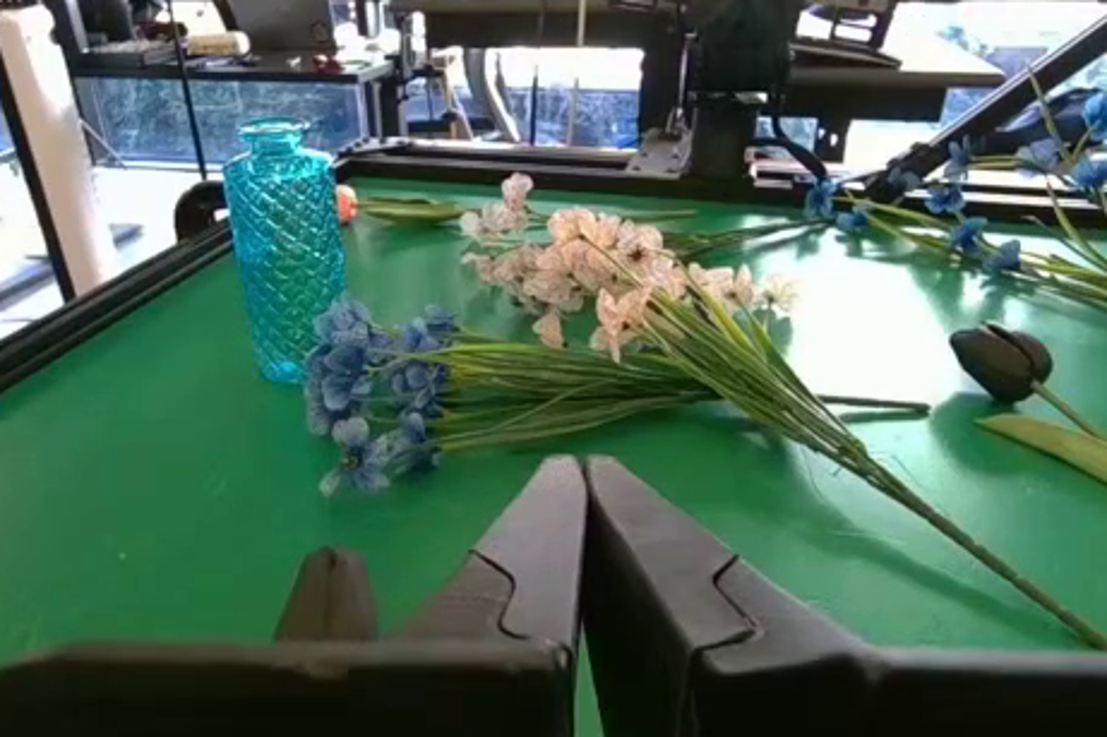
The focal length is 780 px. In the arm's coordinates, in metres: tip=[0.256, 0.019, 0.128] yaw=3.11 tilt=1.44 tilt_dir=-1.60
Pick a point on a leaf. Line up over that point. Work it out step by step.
Leaf: at (1096, 457)
Where the gripper would land: below the picture
Offset right in the picture ~ 0.250 m
Offset up in the picture ~ 0.198 m
Picture right, in the arm's axes = (cos(yaw), sin(yaw)) = (cos(3.11), sin(3.11)) = (-1.000, 0.032)
Picture up, in the arm's axes = (-sin(yaw), cos(yaw)) = (-0.032, -1.000)
Move = offset right * picture right + offset up * picture up = 0.250 * (-1.000, 0.032) + 0.198 * (-0.032, -1.000) = (-0.256, -0.190) m
New position = tip + move = (0.256, 0.019) + (-0.256, -0.190) = (0.000, -0.171) m
Distance to move = sqrt((-0.256)**2 + (-0.190)**2) = 0.319 m
Already lined up (within 0.02 m)? 0.319 >= 0.02, so no
